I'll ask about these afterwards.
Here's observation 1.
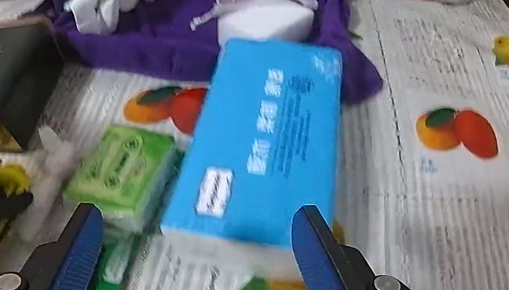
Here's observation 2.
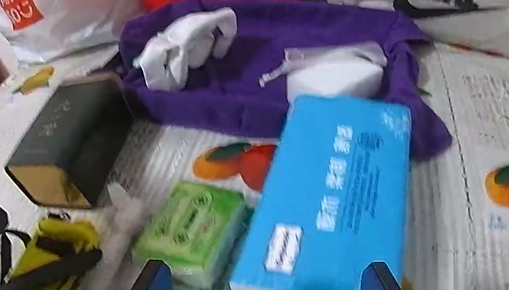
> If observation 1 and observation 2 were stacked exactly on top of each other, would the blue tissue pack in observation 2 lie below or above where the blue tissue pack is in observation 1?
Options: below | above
below
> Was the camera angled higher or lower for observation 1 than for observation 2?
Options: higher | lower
lower
